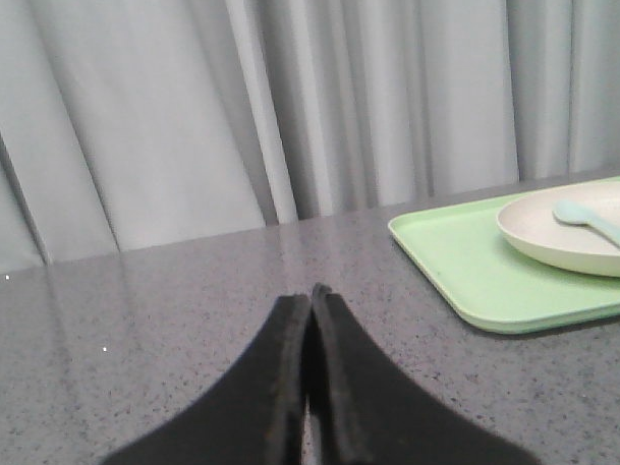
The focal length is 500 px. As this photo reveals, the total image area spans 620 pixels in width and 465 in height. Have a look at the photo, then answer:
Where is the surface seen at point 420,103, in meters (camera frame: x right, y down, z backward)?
(0.148, -0.173, -0.662)

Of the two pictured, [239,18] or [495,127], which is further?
[495,127]

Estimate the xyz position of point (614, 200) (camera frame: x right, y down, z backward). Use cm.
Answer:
(30.4, -3.2, -50.3)

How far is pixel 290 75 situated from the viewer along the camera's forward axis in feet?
2.06

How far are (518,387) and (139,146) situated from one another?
512mm

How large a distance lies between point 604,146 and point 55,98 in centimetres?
71.0

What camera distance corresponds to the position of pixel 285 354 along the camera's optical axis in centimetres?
8.5

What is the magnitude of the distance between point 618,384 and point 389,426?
25.7 centimetres

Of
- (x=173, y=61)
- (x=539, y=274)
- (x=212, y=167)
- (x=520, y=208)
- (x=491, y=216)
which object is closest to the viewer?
(x=539, y=274)

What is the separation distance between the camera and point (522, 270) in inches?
16.18

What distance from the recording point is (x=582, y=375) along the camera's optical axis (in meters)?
0.28

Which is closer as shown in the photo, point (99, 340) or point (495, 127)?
point (99, 340)

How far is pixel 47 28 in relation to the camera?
573 millimetres

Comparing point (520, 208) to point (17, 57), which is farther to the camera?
point (17, 57)

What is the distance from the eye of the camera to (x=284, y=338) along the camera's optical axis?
0.302 feet

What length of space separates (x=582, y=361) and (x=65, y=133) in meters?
0.58

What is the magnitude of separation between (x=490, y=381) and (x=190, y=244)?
0.44 meters

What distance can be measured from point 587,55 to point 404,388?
0.70 meters

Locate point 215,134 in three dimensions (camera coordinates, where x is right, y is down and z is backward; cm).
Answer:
(-11.9, -12.3, -62.1)

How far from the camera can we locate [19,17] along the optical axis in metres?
0.56

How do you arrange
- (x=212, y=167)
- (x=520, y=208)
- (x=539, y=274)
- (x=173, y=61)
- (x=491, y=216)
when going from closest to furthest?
(x=539, y=274) < (x=520, y=208) < (x=491, y=216) < (x=173, y=61) < (x=212, y=167)

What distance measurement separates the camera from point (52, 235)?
0.64m

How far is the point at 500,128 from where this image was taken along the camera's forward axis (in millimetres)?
657
